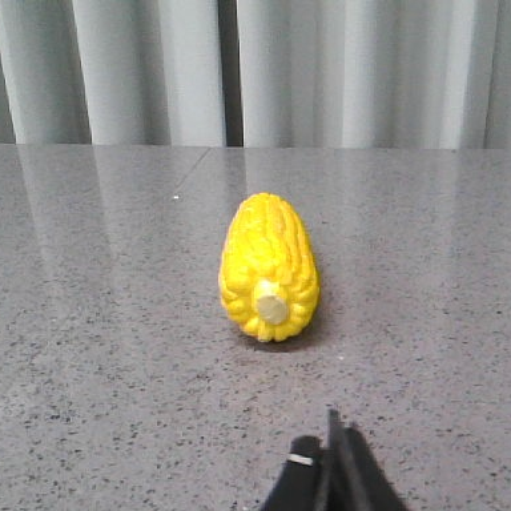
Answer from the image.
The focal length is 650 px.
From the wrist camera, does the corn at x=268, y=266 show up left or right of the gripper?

Looks like left.

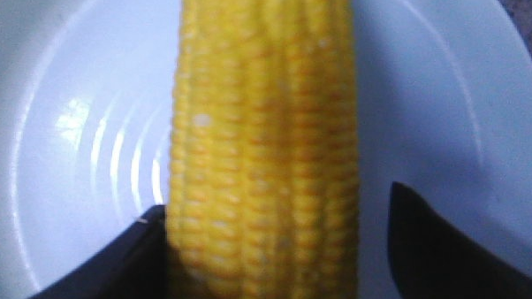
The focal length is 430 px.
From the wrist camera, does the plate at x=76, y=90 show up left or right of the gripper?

Looks like left.

